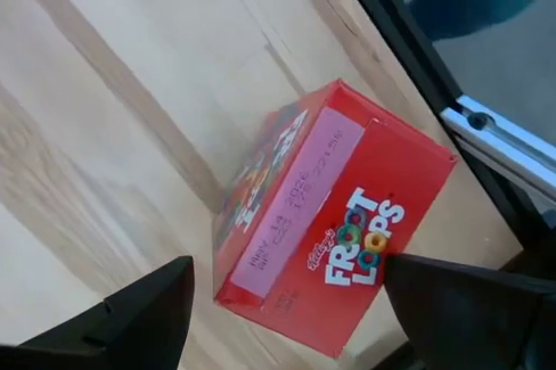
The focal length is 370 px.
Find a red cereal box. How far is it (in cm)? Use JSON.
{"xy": [332, 228], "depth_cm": 10.1}
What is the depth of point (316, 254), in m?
0.102
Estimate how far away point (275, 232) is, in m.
0.099
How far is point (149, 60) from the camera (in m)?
0.205
